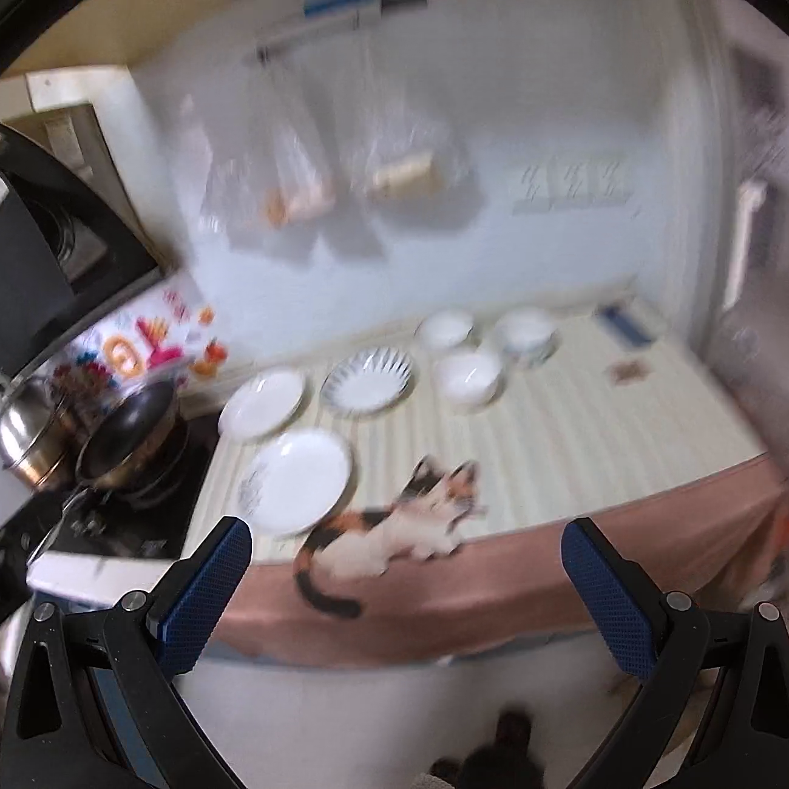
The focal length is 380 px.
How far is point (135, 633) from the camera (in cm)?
5.4
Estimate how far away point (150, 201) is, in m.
0.525
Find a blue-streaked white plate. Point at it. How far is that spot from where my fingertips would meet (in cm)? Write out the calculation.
Where the fingertips would meet: at (409, 515), depth: about 12.9 cm
Blue-streaked white plate: at (372, 379), depth: about 75.0 cm
Forward = object depth - fingertip depth = 75.0 - 12.9 = 62.1 cm
Right of the fingertips: about -6.8 cm
Down from the fingertips: about -10.2 cm
Straight-line distance = sqrt(forward^2 + right^2 + down^2) = sqrt(62.1^2 + (-6.8)^2 + (-10.2)^2) = 63.3 cm
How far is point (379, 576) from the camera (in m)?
0.458
